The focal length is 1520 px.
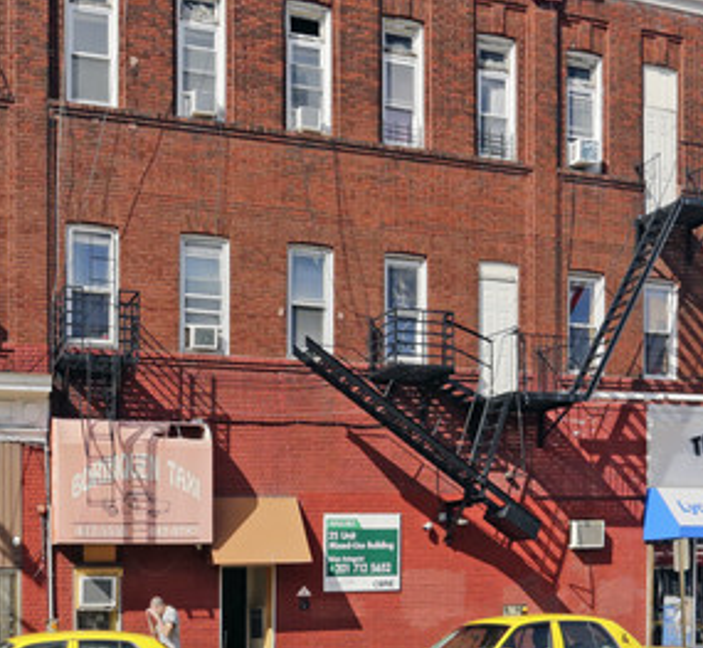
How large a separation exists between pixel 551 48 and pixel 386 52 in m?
3.18

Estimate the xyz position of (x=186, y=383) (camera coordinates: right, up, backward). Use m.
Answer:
(-2.38, -0.85, -22.05)

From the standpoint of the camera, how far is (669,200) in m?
27.1

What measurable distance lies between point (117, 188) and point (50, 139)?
3.99 feet

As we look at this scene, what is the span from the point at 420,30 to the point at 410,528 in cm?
791

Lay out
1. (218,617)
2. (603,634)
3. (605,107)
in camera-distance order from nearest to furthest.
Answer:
(603,634)
(218,617)
(605,107)

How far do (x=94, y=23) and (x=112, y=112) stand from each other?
140 cm

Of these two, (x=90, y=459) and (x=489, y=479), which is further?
(x=489, y=479)

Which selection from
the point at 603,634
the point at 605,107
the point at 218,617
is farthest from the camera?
the point at 605,107

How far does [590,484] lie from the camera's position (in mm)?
25916

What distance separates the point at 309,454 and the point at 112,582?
363 cm

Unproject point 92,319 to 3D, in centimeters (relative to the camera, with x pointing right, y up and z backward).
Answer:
(-366, 6, -2143)

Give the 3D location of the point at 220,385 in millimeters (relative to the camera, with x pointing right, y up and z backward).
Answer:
(-1908, -896, -22351)

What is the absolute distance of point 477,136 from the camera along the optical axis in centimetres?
2522

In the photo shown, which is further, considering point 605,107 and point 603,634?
point 605,107

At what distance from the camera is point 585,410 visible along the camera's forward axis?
2591 cm

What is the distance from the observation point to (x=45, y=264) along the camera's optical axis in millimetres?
21008

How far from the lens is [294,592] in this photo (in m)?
22.7

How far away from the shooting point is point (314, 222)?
76.6 ft

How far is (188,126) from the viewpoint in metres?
22.2

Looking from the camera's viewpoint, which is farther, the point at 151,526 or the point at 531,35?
the point at 531,35

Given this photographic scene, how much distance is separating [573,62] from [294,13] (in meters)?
5.58

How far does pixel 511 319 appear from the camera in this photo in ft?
83.7
